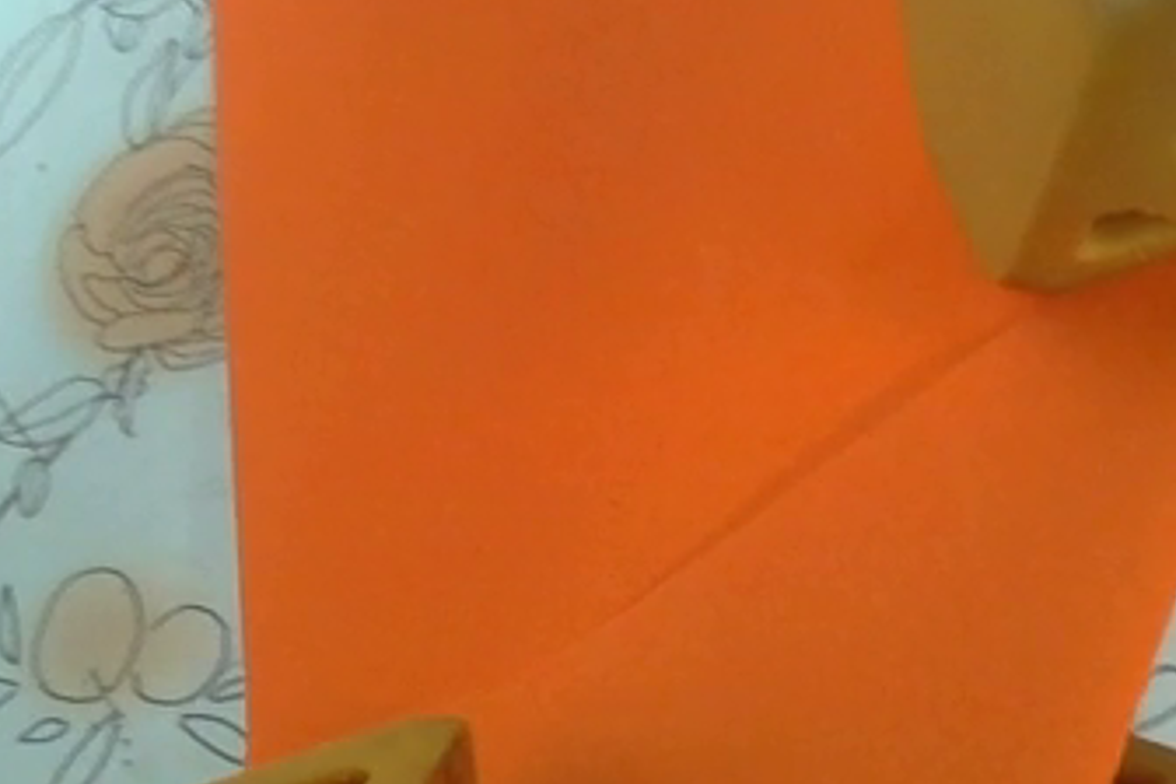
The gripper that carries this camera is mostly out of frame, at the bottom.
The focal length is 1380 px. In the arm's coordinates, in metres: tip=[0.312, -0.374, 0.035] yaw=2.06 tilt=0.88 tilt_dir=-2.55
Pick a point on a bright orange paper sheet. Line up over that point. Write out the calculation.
Bright orange paper sheet: at (656, 456)
Going straight down, the gripper lands at: (713, 779)
Error right in the image ≈ -0.006 m
Error up in the image ≈ 0.026 m
Image right, in the arm's axes = (cos(yaw), sin(yaw)) = (cos(2.06), sin(2.06)) = (-0.470, 0.883)
Image up, in the arm's axes = (-sin(yaw), cos(yaw)) = (-0.883, -0.470)
Move = error right × image right + error up × image up = -0.006 × (-0.470, 0.883) + 0.026 × (-0.883, -0.470) = (-0.020, -0.018) m
New position = tip + move = (0.312, -0.374) + (-0.020, -0.018) = (0.292, -0.392) m
Distance to move = √((-0.020)² + (-0.018)²) = 0.027 m
Lined up before the move (within 0.02 m)? 0.027 ≥ 0.02, so no
